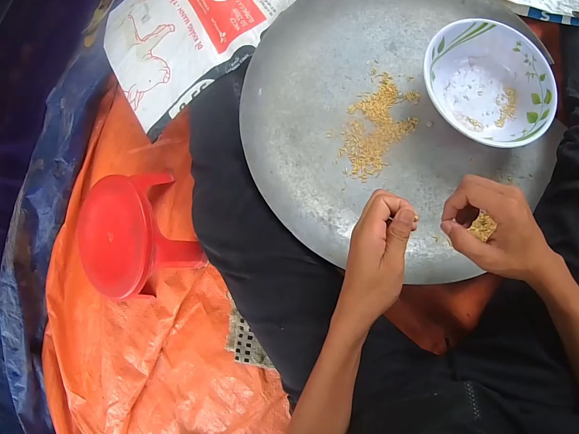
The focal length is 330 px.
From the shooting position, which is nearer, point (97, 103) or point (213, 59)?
point (213, 59)

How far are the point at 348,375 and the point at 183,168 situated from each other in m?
0.476

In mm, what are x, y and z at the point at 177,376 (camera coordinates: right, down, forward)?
(-255, 329, 611)

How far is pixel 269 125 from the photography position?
0.461 metres

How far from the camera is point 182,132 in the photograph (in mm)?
596

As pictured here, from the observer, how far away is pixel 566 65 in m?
0.330

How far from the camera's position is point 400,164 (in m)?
0.441

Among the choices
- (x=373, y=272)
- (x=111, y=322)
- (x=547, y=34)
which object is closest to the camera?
(x=373, y=272)

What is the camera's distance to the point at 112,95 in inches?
29.49

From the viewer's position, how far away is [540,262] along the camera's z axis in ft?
0.782

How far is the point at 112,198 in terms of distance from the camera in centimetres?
50.0

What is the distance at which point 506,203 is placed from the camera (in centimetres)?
23.6

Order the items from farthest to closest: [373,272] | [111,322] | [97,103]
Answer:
[97,103] > [111,322] > [373,272]

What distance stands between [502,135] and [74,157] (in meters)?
0.910

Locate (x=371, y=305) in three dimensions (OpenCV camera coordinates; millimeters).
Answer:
(75, 83, 290)

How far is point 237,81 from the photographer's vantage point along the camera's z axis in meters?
0.495

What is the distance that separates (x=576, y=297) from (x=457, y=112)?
12.08 inches

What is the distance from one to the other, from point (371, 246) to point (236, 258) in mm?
190

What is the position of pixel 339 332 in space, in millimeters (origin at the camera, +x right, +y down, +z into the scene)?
(47, 114, 307)

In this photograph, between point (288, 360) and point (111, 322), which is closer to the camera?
point (288, 360)

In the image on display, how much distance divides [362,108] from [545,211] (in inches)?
11.46

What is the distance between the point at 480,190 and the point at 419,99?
237 millimetres

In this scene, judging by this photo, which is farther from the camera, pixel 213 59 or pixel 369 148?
pixel 213 59
